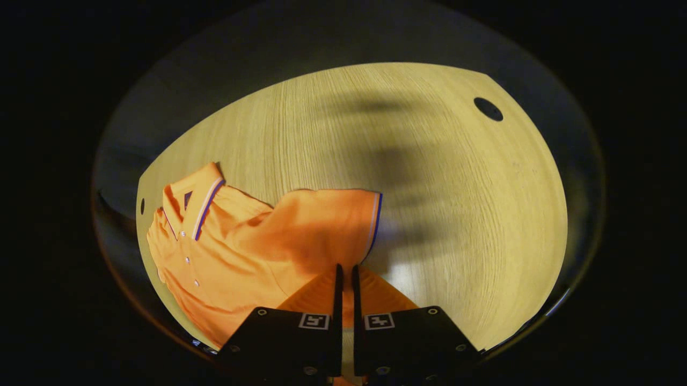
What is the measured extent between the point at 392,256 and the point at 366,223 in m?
0.04

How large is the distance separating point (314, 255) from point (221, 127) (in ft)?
0.87

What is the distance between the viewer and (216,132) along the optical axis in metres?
0.21

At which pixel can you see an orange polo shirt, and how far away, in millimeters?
[225,257], 152 millimeters

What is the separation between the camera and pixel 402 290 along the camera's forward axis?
0.414 ft

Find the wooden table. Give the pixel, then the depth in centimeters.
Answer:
[456,214], 13.3 centimeters

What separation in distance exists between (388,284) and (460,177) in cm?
12.9

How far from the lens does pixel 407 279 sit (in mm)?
128

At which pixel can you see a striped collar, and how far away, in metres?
(202, 198), 0.169 metres

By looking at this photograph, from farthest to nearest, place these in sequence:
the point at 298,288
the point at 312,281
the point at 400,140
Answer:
the point at 400,140, the point at 298,288, the point at 312,281

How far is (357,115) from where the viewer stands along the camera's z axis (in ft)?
0.57

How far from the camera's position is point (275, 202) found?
0.17 meters

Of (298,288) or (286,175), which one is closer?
(298,288)

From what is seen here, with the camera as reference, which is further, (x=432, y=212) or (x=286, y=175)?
(x=286, y=175)

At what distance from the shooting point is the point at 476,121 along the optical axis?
5.91 inches

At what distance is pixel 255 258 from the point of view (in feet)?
0.47

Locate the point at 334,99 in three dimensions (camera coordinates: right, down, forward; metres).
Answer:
(-0.013, -0.141, 0.185)

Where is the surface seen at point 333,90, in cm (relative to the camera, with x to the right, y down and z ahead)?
(-1.6, -16.4, 19.0)

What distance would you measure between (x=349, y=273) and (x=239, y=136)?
0.24 metres

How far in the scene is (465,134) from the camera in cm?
14.9
